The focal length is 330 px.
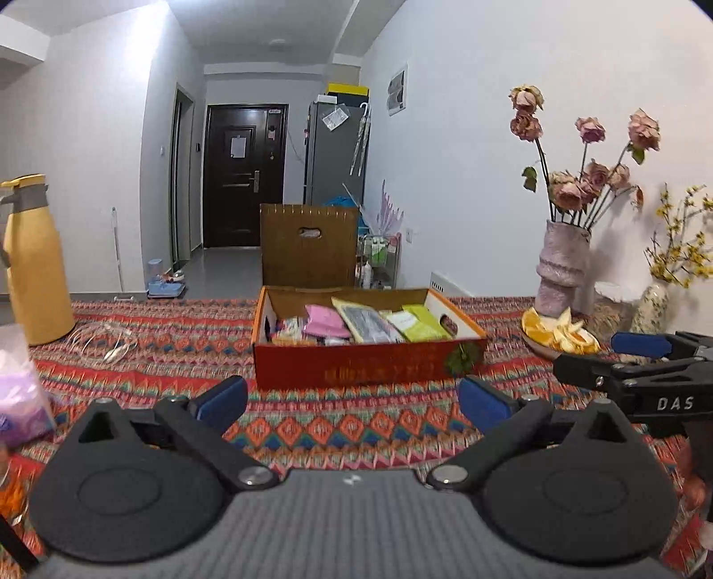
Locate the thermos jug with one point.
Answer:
(34, 263)

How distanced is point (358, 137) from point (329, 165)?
38.2cm

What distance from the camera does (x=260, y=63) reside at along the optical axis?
355.8 cm

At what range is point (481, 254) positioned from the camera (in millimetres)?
1286

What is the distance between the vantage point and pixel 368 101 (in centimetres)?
278.9

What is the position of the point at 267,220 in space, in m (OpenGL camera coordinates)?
(-0.331, 0.291, -1.221)

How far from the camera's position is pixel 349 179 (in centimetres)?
297.8

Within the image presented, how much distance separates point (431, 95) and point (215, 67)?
3533 millimetres

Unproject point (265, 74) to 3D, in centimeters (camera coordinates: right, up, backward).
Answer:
(-123.6, 310.0, -377.8)

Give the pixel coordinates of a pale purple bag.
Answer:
(20, 392)

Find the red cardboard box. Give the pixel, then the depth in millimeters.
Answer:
(357,368), 420 millimeters

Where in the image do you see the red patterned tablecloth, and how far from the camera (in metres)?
[339,428], 0.357 metres

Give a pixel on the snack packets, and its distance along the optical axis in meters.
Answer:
[370, 323], 0.515 meters

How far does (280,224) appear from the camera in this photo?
1.24 meters

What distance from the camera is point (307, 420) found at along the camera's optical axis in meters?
0.36

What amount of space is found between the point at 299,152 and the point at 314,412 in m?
4.58

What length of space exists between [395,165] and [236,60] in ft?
10.27

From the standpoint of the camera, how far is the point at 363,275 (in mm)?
2240

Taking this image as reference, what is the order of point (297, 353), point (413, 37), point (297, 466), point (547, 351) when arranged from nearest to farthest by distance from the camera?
point (297, 466) < point (297, 353) < point (547, 351) < point (413, 37)

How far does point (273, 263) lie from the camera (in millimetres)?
1243

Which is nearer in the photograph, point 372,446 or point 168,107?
point 372,446

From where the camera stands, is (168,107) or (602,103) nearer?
(602,103)
